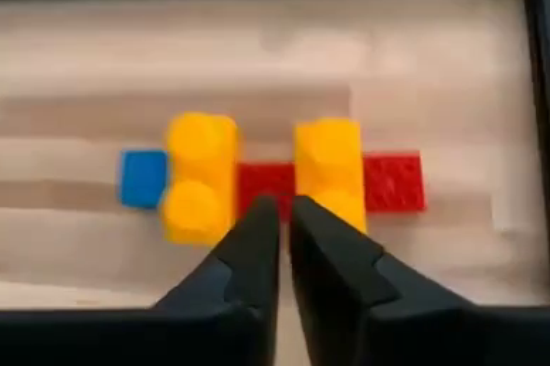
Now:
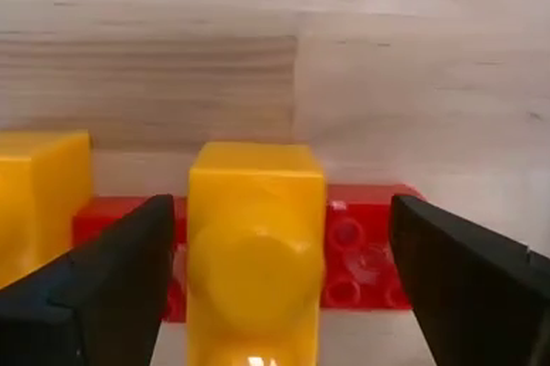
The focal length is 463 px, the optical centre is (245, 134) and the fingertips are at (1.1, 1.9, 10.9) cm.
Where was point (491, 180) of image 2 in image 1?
[460, 150]
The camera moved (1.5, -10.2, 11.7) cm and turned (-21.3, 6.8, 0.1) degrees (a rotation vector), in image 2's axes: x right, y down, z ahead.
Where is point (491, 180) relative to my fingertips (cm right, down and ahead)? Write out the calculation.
Match in image 1: (460, 150)
Lens distortion: small
Without the rotation = (460, 150) rotated by (21.3, -6.8, -0.1) degrees = (406, -25)
Parallax in y = -25 − 180 = -205 px
Pixels from centre = -25 − 134 = -159 px
Depth = (focal length × move down − pixels from centre × move ahead) / parallax = (463 × (-10.2) − (-159) × 11.7) / (-205) = (-4722.6 − (-1860.3)) / (-205) = -2862.3 / (-205) = 14.0 cm
Right of the camera = (x − centre x) × depth / focal length = (491 − 245) × 14.0 / 463 = 7.4 cm
Down from the camera = (y − centre y) × depth / focal length = (180 − 134) × 14.0 / 463 = 1.4 cm
Offset = (right, down, depth) − fingertips = (7.4, 1.4, 14.0) − (1.1, 1.9, 10.9) = (6.3, -0.5, 3.1) cm
Would the fingertips close on that exact spot? no
